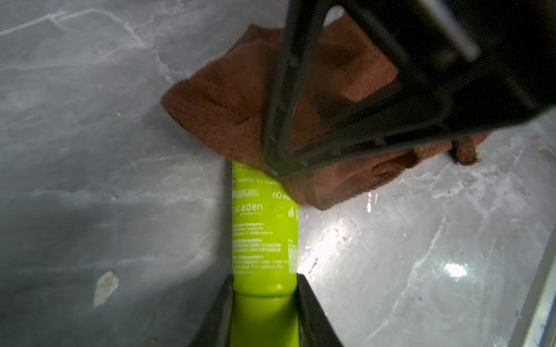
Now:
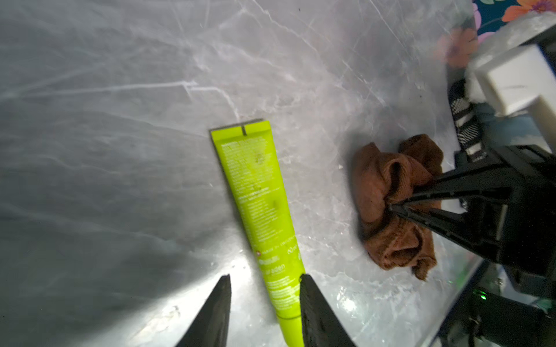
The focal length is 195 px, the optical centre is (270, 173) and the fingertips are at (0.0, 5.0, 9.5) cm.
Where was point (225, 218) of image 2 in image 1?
[150, 147]
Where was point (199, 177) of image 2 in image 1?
[99, 109]
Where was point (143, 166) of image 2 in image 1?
[21, 117]
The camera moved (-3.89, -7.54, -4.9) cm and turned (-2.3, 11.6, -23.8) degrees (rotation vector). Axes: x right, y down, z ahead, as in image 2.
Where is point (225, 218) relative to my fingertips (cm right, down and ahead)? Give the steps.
Same point in image 1: (150, 147)
Lens distortion: small
Corrected for the turn = (150, 147) rotated by (2.3, -11.6, 23.8) degrees = (114, 71)
Shift in y = 71 - 218 = -147 px
Pixels from centre = 71 - 173 = -102 px
Depth = (focal length * move down - pixels from centre * move ahead) / shift = (195 * (-7.54) - (-102) * (-4.9)) / (-147) = (-1470.3 - 499.8) / (-147) = -1970.1 / (-147) = 13.4 cm
Right of the camera ~ -3.1 cm
Down from the camera ~ 2.9 cm
Offset = (right, down, depth) - fingertips = (-3.1, 2.9, 13.4) - (0.0, 5.0, 9.5) = (-3.1, -2.1, 3.9) cm
Between the fingers? no
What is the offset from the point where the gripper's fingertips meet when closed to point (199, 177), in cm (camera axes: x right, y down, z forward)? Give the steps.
Same point in image 1: (99, 109)
Lens distortion: small
Corrected for the turn = (99, 109) rotated by (2.3, -11.6, 23.8) degrees = (66, -4)
Shift in y = -4 - 177 = -181 px
Pixels from centre = -4 - 173 = -177 px
Depth = (focal length * move down - pixels from centre * move ahead) / shift = (195 * (-7.54) - (-177) * (-4.9)) / (-181) = (-1470.3 - 867.3) / (-181) = -2337.6 / (-181) = 12.9 cm
Right of the camera = (x - centre x) * depth / focal length = (199 - 270) * 12.9 / 195 = -4.7 cm
Down from the camera = (y - centre y) * depth / focal length = (177 - 173) * 12.9 / 195 = 0.3 cm
Offset = (right, down, depth) - fingertips = (-4.7, 0.3, 12.9) - (0.0, 5.0, 9.5) = (-4.7, -4.7, 3.4) cm
Between the fingers? no
